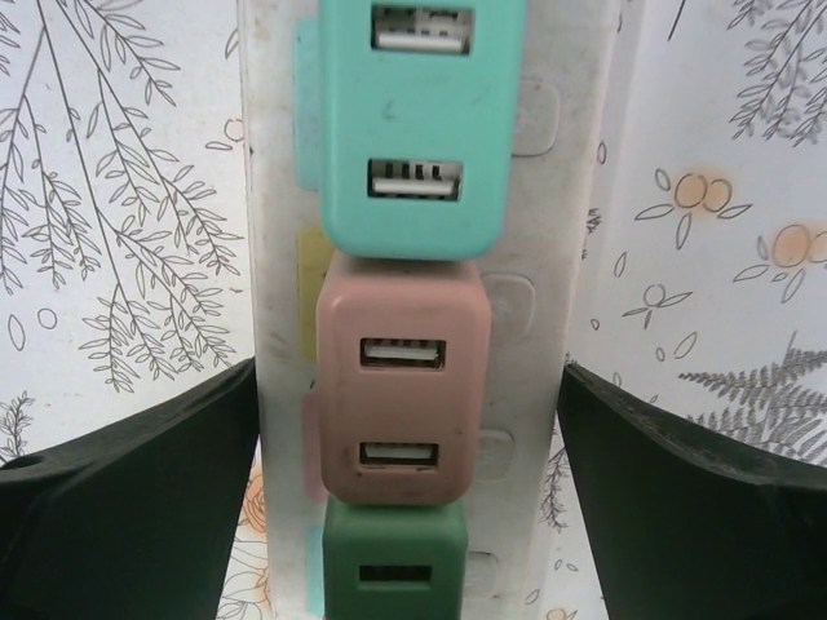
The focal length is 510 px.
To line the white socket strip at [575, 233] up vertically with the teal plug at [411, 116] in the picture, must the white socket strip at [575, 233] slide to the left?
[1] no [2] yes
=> [2] yes
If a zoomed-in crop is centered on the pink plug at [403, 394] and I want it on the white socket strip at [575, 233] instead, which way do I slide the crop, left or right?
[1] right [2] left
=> [1] right
